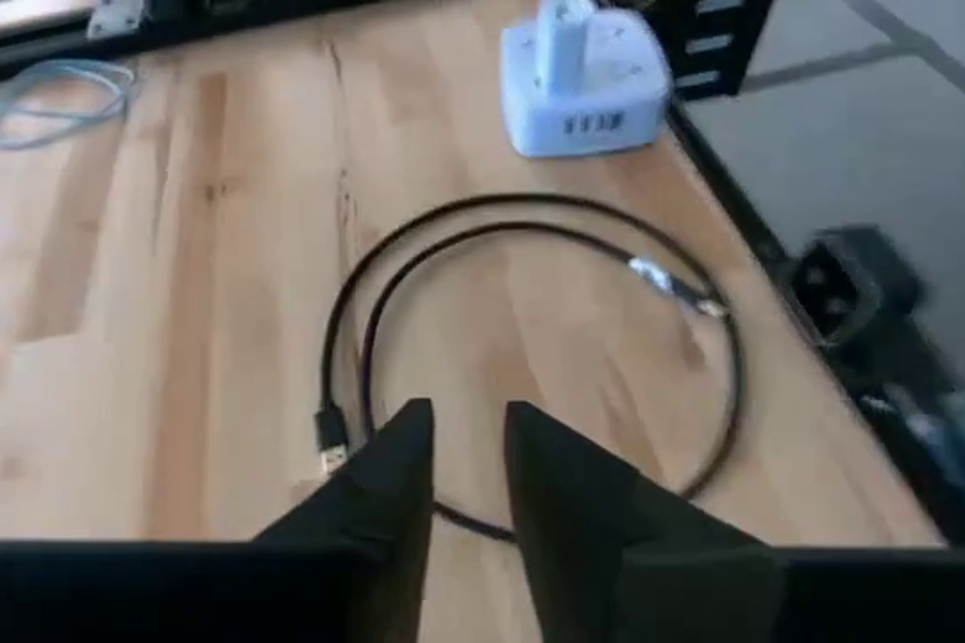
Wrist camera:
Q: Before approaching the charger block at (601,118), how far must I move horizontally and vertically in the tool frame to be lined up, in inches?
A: Right by 4.2 inches and up by 2.1 inches
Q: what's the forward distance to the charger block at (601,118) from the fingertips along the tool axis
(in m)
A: 0.296 metres
